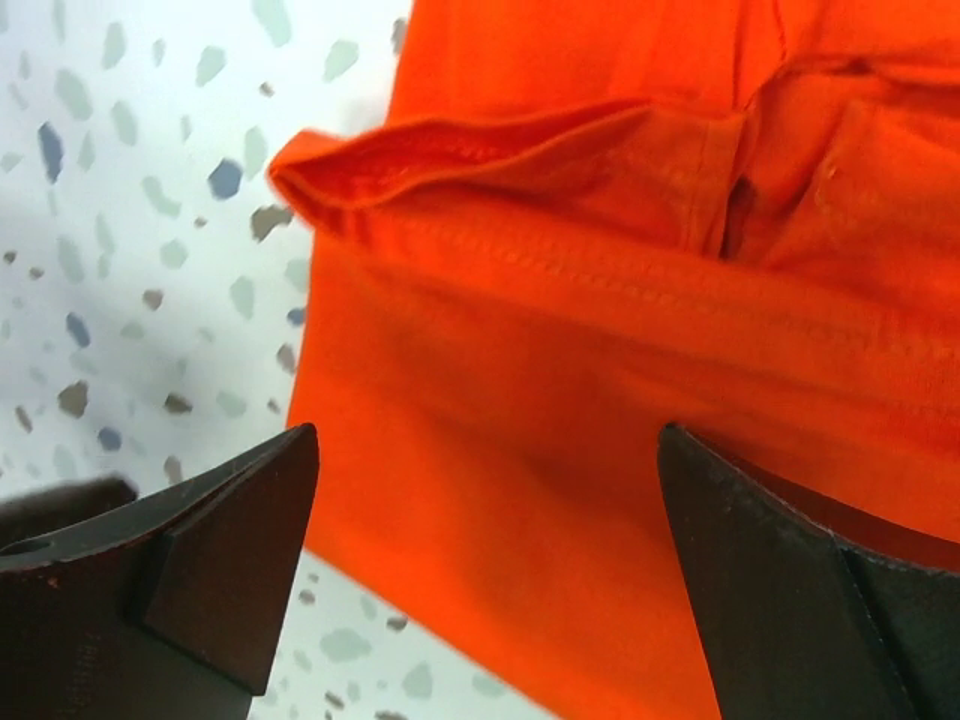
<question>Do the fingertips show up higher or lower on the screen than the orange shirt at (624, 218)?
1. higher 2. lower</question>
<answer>2</answer>
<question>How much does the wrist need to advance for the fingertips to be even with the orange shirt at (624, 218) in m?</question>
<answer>0.034 m</answer>
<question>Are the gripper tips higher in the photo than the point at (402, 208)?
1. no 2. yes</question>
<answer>1</answer>
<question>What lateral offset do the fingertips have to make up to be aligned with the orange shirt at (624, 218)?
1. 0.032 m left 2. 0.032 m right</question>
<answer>2</answer>
